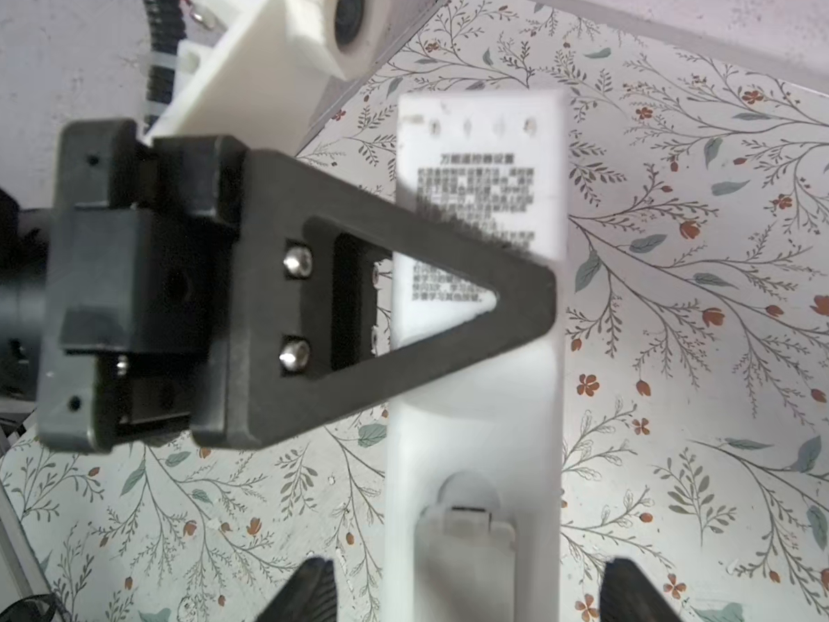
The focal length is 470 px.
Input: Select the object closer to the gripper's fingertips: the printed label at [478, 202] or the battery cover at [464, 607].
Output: the battery cover
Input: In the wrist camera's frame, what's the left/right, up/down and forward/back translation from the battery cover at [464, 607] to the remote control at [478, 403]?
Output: right 0.4 centimetres, up 4.6 centimetres, forward 0.7 centimetres
